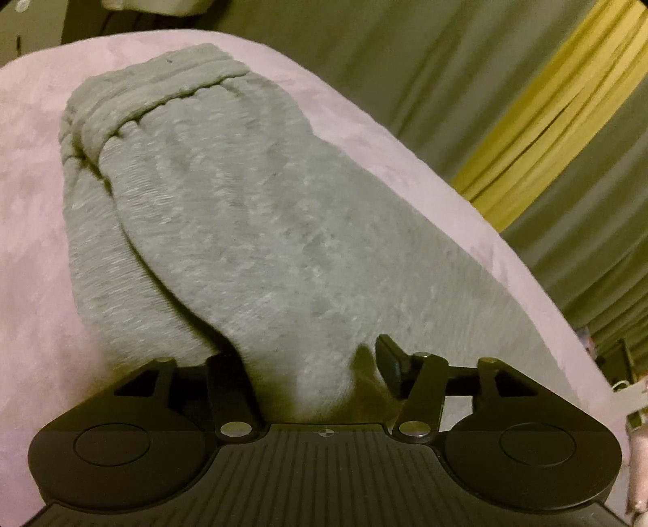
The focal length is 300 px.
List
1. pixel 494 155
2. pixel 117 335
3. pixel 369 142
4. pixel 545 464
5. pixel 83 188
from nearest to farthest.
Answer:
pixel 545 464 < pixel 117 335 < pixel 83 188 < pixel 369 142 < pixel 494 155

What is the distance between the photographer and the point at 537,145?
2.759 ft

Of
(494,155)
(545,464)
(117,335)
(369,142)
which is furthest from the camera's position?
(494,155)

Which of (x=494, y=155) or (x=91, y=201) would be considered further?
(x=494, y=155)

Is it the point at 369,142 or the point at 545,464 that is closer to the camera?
the point at 545,464

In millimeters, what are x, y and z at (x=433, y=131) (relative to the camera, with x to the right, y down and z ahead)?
(400, -495, 985)

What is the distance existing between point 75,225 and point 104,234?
0.080 feet

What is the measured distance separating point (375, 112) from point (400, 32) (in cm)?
33.8

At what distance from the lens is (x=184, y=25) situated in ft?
3.155

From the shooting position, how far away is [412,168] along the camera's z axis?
39.5cm

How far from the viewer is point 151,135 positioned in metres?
0.132

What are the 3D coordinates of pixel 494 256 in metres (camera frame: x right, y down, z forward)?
(0.244, -0.015, 0.386)

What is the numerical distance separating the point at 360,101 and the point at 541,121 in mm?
693

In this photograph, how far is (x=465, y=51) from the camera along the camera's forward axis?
29.74 inches

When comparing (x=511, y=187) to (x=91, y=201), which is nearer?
(x=91, y=201)

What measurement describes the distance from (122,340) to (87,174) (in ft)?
0.338

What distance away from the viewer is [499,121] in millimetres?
860

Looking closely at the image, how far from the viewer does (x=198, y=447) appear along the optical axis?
5.2 centimetres

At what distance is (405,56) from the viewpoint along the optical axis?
33.72 inches

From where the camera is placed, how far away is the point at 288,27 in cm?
92.6

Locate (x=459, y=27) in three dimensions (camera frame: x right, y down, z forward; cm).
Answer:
(46.0, -81.1, 70.8)

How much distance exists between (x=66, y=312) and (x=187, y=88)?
144 mm

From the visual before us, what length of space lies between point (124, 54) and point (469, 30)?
102.6 cm
